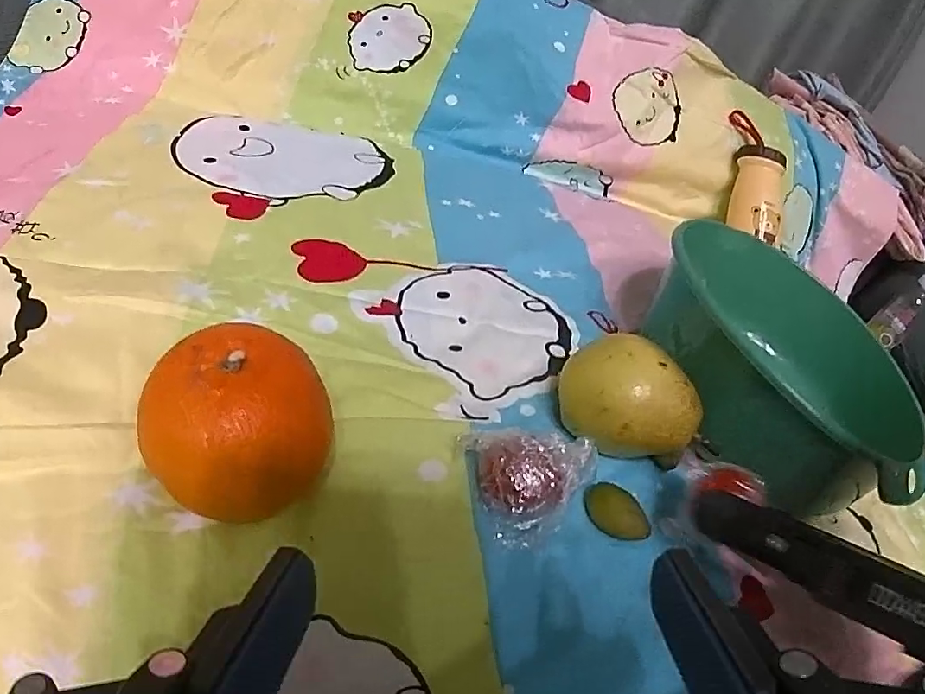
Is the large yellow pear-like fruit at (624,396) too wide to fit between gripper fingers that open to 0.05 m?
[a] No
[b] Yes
b
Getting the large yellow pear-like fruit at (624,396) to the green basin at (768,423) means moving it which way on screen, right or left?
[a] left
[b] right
b
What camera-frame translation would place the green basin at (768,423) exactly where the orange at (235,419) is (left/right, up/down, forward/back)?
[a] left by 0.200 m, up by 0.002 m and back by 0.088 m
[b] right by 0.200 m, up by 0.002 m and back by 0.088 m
a
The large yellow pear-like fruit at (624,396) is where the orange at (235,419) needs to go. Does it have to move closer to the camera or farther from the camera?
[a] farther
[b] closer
a
